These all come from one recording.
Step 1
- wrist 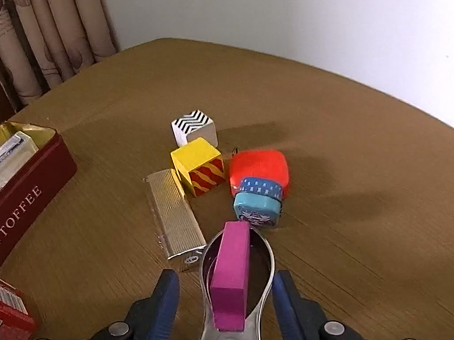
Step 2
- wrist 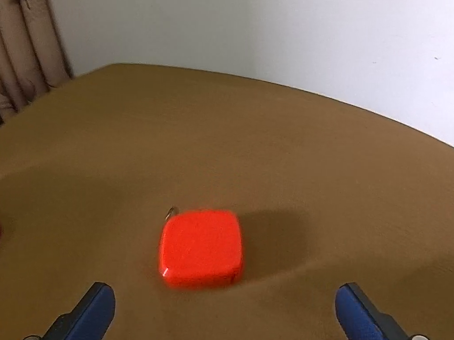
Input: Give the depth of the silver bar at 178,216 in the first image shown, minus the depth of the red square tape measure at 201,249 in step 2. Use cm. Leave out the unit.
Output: 4.4
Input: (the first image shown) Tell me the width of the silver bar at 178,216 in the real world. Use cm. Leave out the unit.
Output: 2.8
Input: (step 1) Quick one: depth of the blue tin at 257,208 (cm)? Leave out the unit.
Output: 17.3
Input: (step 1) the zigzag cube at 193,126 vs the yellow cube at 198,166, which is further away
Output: zigzag cube
